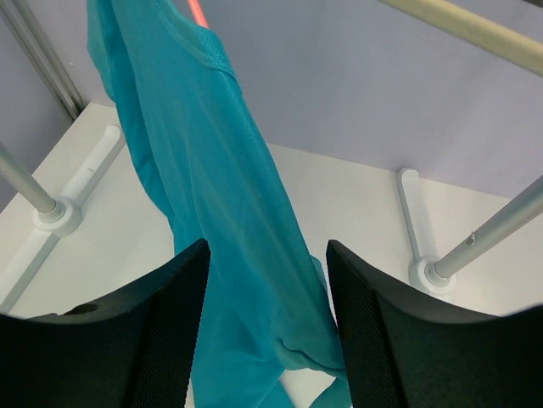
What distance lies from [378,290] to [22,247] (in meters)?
0.534

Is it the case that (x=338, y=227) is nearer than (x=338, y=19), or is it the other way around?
(x=338, y=19)

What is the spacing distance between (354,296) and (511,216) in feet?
0.915

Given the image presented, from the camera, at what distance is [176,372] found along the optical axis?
9.9 cm

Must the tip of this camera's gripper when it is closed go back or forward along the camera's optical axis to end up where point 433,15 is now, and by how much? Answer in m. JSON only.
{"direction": "forward", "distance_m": 0.021}

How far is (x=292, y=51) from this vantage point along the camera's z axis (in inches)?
17.44

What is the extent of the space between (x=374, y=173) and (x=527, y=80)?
243 millimetres

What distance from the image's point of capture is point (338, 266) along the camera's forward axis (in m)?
0.127

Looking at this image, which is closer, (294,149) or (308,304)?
(308,304)

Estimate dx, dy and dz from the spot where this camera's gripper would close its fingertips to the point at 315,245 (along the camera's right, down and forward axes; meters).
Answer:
(0.066, 0.038, 0.353)

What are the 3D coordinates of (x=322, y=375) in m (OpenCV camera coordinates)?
(0.062, 0.209, 0.409)

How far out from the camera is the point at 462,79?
41.3cm

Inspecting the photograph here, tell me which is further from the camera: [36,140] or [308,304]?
[36,140]

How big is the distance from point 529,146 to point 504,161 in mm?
38

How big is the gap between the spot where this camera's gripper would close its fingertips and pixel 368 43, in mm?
360

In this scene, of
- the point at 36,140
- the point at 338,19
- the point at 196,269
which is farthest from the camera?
the point at 36,140

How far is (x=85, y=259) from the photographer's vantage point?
1.562ft

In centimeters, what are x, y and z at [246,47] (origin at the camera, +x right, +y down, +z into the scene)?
(-3.6, -22.1, 45.4)

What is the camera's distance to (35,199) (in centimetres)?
43.5

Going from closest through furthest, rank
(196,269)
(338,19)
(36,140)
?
1. (196,269)
2. (338,19)
3. (36,140)

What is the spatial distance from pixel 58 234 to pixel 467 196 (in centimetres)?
65.7

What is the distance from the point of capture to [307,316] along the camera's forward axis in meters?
0.137

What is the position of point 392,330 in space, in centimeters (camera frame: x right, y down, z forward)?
(2.6, 2.7, 7.3)

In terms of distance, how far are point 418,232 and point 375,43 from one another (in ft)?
0.903

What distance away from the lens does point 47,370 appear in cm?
4.8

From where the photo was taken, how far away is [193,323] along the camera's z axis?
11.9cm

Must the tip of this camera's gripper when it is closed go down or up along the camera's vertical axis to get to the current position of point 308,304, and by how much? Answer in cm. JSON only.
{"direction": "down", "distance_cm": 2.0}
